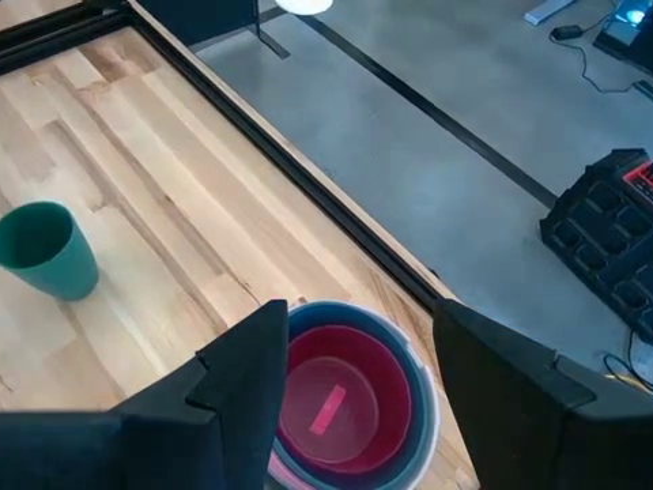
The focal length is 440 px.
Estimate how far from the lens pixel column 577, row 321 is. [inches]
Its depth is about 56.6 inches.

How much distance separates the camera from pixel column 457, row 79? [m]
It's 2.037 metres away.

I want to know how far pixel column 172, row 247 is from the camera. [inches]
Approximately 21.4 inches.

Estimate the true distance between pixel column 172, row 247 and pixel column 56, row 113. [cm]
Looks like 30.3 centimetres.

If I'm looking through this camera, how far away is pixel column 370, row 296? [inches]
The depth is 20.8 inches.

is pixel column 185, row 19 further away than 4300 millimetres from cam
no

